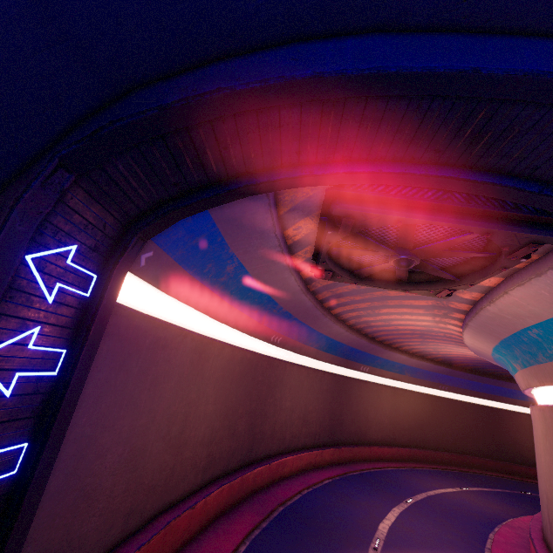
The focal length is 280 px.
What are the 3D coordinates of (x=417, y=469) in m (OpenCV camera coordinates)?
(14.79, 20.28, 29.18)

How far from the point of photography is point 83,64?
349 centimetres

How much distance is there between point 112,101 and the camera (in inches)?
157

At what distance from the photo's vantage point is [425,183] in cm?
610

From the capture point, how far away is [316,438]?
79.1 ft

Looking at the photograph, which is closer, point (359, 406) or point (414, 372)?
point (359, 406)

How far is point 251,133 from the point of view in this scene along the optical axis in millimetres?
5080

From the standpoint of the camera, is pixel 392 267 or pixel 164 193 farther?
pixel 392 267

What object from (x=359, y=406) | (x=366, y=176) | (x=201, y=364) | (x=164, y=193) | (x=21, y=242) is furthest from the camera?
(x=359, y=406)

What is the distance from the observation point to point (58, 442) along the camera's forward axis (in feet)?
15.6

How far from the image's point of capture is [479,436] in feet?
119

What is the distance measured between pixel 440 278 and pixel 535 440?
1275 centimetres

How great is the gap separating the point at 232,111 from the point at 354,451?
3135 cm

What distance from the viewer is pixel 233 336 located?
49.1ft

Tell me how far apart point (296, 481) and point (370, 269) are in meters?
16.8

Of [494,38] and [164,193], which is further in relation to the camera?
[164,193]

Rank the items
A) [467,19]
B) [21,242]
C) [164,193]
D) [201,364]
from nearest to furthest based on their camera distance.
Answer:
[21,242] < [467,19] < [164,193] < [201,364]

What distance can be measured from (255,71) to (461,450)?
46.6 metres

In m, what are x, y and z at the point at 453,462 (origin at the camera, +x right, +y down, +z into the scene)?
(21.56, 22.73, 33.92)

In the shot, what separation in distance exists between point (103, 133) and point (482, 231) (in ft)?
25.8

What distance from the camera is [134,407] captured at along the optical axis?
808cm

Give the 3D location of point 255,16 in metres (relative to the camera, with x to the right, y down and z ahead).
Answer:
(-0.29, -3.55, 3.82)

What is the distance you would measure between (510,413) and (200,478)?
4444cm
